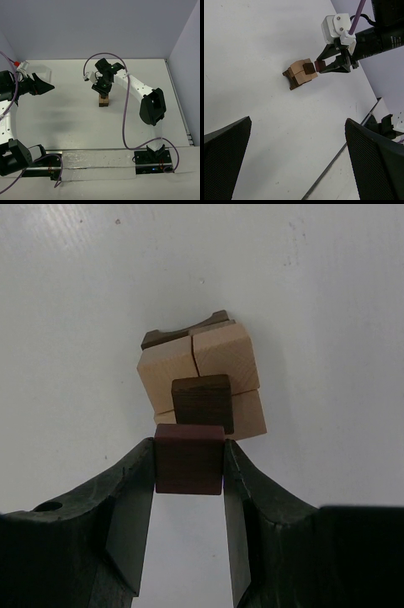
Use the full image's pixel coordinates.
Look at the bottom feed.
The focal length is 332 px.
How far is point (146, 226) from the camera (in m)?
0.207
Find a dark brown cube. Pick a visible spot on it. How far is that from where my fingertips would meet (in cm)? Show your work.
Where the fingertips would meet: pixel (189, 445), depth ≈ 14.9 cm
Dark brown cube: pixel (202, 403), depth ≈ 17.1 cm
Ahead = object depth − fingertip depth = 17.1 − 14.9 = 2.2 cm
Right of the fingertips ≈ 0.6 cm
Down from the fingertips ≈ -1.9 cm
Straight-line distance = √(ahead² + right² + down²) = √(2.2² + 0.6² + (-1.9)²) = 3.0 cm
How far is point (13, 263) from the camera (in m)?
0.215
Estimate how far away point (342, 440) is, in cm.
28.9
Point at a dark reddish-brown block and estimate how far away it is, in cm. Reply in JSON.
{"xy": [190, 458], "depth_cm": 14.2}
